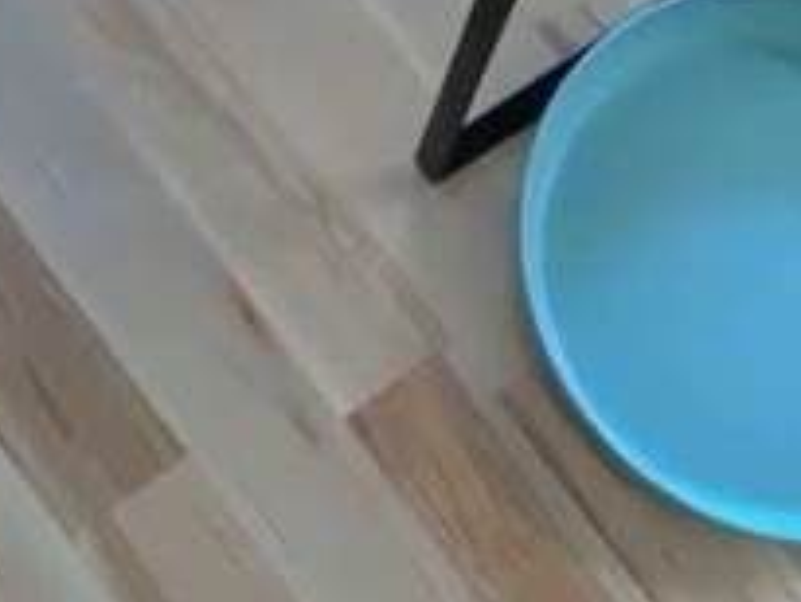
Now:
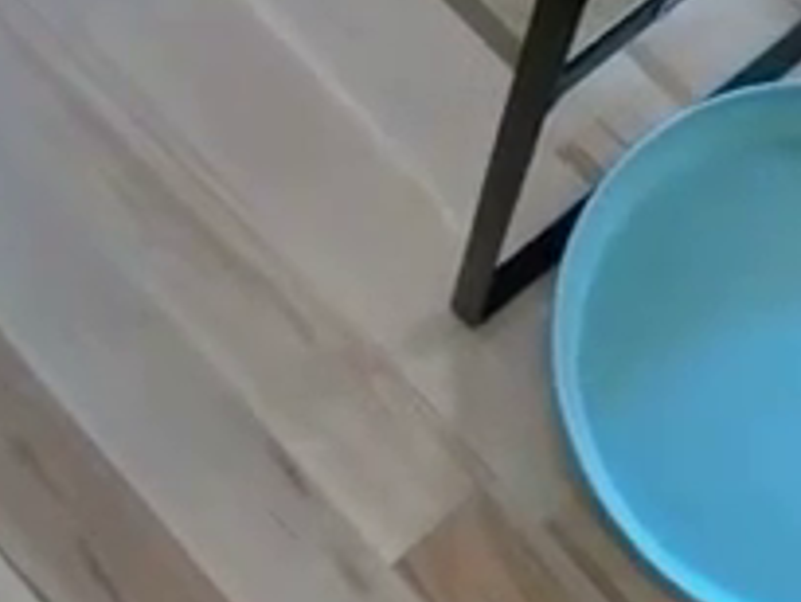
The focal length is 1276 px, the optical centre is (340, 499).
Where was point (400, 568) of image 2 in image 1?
[351, 423]
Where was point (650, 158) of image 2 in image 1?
[626, 43]
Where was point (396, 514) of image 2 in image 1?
[350, 368]
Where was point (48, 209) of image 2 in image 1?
[20, 29]
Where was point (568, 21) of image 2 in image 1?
out of view
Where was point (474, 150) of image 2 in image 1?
[455, 18]
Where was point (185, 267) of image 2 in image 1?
[156, 103]
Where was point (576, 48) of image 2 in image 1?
out of view
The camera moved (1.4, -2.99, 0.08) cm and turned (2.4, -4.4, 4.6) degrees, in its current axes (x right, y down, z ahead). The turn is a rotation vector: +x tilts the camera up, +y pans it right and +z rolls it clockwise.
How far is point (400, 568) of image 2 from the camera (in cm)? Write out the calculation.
Same point in image 1: (351, 423)
Lens distortion: small
With the camera's turn undone = (351, 423) rotated by (-2.4, 4.4, -4.6) degrees = (445, 472)
Parallax in y = 472 - 568 = -96 px
Pixels from centre = 472 - 499 = -27 px
Depth = (focal length * move down - pixels from centre * move ahead) / parallax = (1276 * (-2.99) - (-27) * 0.08) / (-96) = (-3815.24 - (-2.16)) / (-96) = -3813.08 / (-96) = 39.7 cm
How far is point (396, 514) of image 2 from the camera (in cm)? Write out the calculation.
Same point in image 1: (350, 368)
Lens distortion: small
With the camera's turn undone = (350, 368) rotated by (-2.4, 4.4, -4.6) degrees = (440, 417)
Parallax in y = 417 - 514 = -97 px
Pixels from centre = 417 - 499 = -82 px
Depth = (focal length * move down - pixels from centre * move ahead) / parallax = (1276 * (-2.99) - (-82) * 0.08) / (-97) = (-3815.24 - (-6.56)) / (-97) = -3808.68 / (-97) = 39.3 cm
